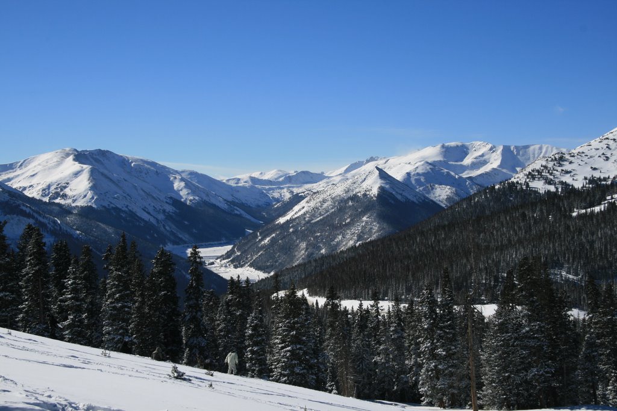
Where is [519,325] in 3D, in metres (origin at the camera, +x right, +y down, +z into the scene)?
(20.38, 11.66, 46.81)

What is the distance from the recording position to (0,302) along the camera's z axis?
48.0 m

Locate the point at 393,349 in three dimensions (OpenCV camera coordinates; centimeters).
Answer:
(1327, 2251, 7531)

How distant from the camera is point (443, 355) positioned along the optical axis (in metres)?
53.3

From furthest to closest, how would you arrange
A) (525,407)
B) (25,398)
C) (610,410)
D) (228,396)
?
(525,407) → (610,410) → (228,396) → (25,398)

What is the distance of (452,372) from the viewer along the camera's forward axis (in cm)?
5366

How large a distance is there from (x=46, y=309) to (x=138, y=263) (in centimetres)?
1152

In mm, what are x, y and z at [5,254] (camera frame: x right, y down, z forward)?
(-30770, 4950, 49062)

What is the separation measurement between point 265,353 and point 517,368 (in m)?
27.0

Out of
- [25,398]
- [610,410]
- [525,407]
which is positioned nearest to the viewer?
[25,398]

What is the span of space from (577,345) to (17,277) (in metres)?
65.6

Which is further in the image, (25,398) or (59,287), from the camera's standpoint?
(59,287)

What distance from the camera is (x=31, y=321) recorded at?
50.3m

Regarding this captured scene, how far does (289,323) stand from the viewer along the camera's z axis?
5097cm

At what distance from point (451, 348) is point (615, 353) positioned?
60.0ft

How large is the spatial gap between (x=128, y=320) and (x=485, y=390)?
38.3m

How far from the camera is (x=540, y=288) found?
48438 millimetres

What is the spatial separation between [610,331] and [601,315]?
1818mm

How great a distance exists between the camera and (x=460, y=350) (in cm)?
5388

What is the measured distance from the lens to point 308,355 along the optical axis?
5075 cm

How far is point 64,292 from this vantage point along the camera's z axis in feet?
167

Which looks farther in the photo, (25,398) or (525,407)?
(525,407)
